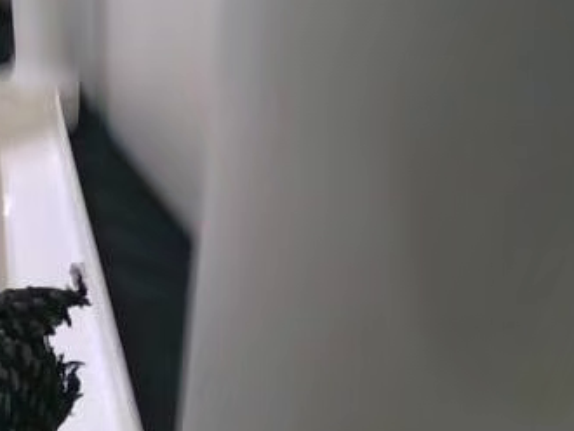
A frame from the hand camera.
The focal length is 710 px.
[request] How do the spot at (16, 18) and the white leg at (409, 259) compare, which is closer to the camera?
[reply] the white leg at (409, 259)
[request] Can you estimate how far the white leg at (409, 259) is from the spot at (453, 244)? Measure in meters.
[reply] around 0.003m
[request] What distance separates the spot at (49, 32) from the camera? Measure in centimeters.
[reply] around 45.6cm
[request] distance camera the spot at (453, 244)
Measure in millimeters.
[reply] around 51mm
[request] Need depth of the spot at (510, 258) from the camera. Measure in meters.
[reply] around 0.050m
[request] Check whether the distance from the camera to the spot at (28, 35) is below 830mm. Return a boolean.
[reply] true
